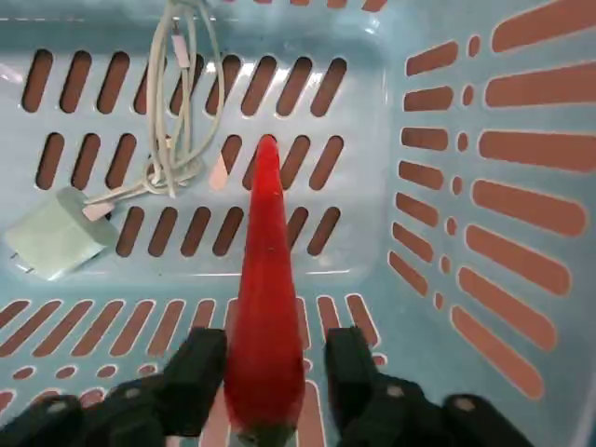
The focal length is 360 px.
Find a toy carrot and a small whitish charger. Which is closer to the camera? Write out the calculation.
Toy carrot: pixel (264, 386), depth ≈ 11.4 cm
Small whitish charger: pixel (59, 237), depth ≈ 21.3 cm
Compare the depths: 11.4 < 21.3
Closer: toy carrot
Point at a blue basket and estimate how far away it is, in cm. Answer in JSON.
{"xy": [440, 196], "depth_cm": 18.2}
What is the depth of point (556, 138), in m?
0.112
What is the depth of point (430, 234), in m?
0.192
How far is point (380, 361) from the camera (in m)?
0.183
